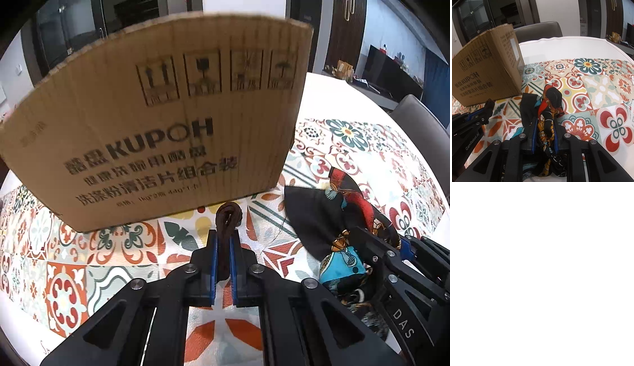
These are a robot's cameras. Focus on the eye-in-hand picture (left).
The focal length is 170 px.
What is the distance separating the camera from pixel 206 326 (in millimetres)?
108

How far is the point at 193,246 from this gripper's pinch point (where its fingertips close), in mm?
35

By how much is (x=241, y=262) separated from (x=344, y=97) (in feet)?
1.752

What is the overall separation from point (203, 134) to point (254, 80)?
0.042 meters

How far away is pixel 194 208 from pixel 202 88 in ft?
0.392

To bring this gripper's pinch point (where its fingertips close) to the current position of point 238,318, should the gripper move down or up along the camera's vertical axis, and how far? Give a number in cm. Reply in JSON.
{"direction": "down", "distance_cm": 6.8}

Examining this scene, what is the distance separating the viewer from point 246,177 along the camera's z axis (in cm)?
14.3

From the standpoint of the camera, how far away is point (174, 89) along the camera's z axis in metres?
0.070

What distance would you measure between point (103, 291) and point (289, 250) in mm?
186

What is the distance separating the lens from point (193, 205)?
0.158m

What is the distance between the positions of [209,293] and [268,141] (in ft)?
0.329

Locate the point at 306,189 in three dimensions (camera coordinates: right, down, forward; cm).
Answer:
(9.2, -0.2, 17.5)

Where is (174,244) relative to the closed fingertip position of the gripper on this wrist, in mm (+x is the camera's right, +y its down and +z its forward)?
(-45, 14, 19)

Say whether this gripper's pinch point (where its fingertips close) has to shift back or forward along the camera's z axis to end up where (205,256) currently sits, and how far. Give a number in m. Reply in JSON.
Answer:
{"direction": "back", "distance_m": 0.040}

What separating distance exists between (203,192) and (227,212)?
0.115ft

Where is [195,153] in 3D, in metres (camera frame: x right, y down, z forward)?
(-0.017, -0.024, 0.107)

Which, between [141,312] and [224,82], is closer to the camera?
[141,312]

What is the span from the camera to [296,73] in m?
0.074

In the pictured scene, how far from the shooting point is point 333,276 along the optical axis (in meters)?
0.097

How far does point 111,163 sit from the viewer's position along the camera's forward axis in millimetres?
92

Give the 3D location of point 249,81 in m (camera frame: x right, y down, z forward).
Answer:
(0.014, -0.057, 0.076)

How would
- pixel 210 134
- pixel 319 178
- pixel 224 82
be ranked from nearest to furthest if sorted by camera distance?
pixel 224 82
pixel 210 134
pixel 319 178

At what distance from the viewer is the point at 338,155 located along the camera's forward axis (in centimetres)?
21.0

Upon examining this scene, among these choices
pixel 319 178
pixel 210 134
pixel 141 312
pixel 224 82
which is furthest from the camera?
pixel 319 178

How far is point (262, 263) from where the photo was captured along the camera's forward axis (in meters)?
0.138

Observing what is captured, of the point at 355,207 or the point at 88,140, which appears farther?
the point at 355,207
